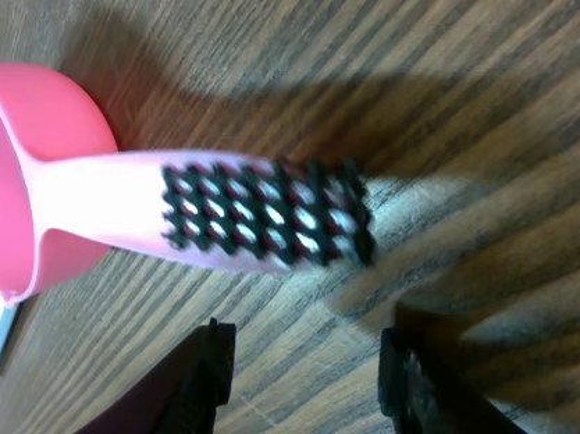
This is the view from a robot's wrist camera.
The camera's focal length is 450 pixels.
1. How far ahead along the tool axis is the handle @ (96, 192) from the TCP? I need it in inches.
0.6 inches
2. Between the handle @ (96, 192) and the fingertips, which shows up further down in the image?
the fingertips
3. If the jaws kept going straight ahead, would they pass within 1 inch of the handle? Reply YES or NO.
NO
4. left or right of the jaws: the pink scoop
left
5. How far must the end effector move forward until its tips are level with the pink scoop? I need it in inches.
0.9 inches
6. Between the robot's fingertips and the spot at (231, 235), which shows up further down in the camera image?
the robot's fingertips
